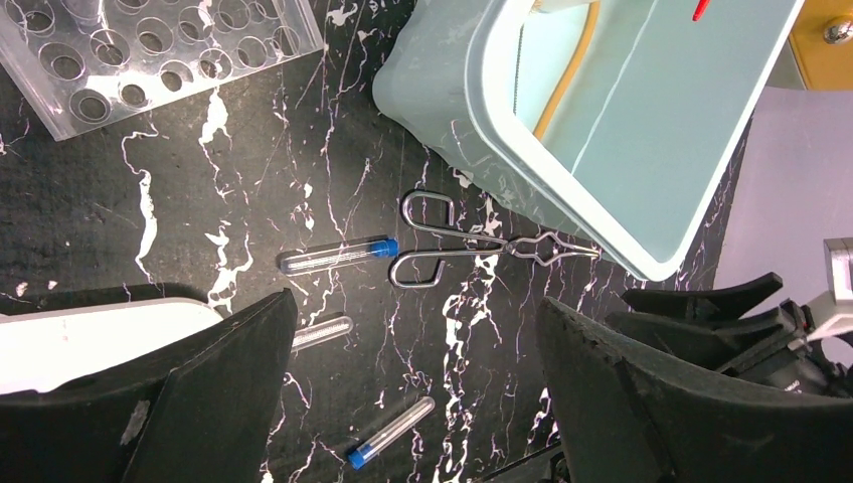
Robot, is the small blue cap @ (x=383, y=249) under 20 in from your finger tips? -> Yes.
